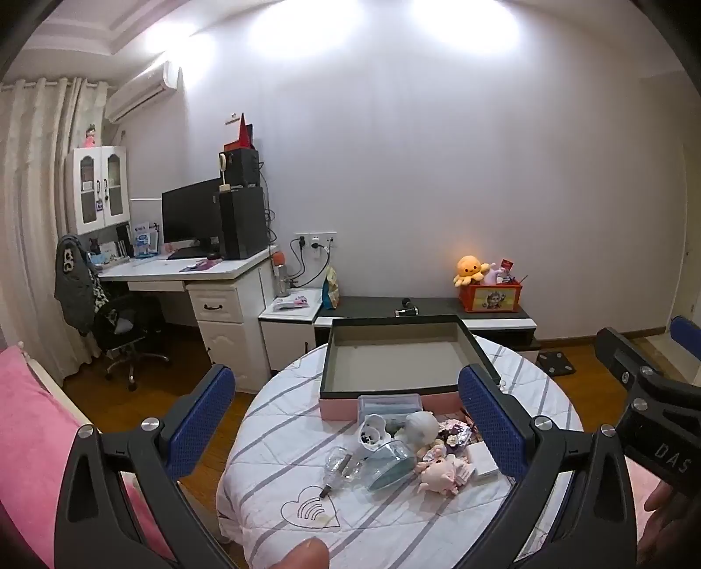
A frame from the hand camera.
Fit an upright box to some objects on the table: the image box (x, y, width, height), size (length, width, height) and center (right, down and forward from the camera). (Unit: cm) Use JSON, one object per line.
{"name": "pink plush toy", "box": [417, 454, 58, 42], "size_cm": [7.5, 4.5, 5.1], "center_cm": [11.3, 22.2, 24.4]}
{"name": "clear plastic container", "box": [360, 440, 56, 52], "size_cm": [6.2, 3.7, 4.5], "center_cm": [4.4, 21.9, 26.8]}

